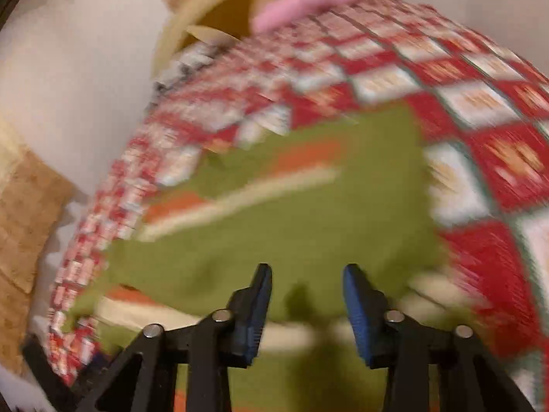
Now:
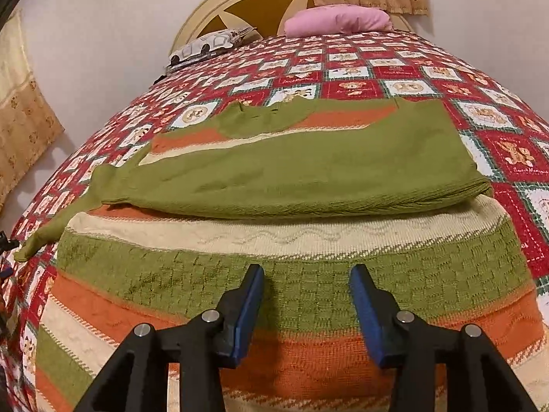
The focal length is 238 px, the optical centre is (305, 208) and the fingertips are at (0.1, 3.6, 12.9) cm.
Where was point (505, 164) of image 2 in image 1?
[500, 183]
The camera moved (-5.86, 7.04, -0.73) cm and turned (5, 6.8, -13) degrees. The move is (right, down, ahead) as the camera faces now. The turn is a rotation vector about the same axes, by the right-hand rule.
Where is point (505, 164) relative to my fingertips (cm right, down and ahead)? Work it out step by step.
Match in image 1: (500, 183)
Lens distortion: too large to triangulate
Depth by eye ≈ 17.0 cm
Right of the camera ≈ 20.0 cm
Down from the camera ≈ -4.4 cm
From the fingertips = (right, down, depth) - fingertips = (20.0, -4.4, 17.0) - (0.1, 3.6, 12.9) = (19.9, -8.0, 4.1) cm
If I closed now, would that point be between the fingertips? no
